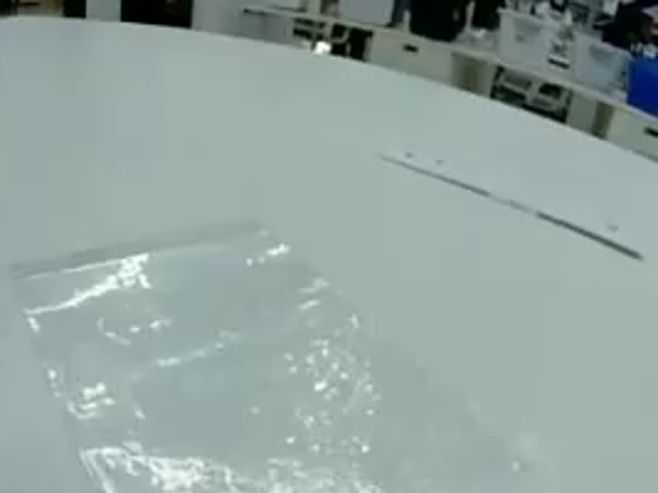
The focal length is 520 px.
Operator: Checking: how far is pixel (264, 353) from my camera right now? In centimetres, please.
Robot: About 25.0cm
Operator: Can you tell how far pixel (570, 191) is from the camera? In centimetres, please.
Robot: About 60.3cm
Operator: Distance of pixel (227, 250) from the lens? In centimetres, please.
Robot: About 32.9cm
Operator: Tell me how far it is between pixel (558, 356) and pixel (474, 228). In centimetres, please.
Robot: About 16.4cm
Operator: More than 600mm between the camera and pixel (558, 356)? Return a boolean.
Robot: False
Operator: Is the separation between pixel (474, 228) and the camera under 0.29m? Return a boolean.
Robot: False
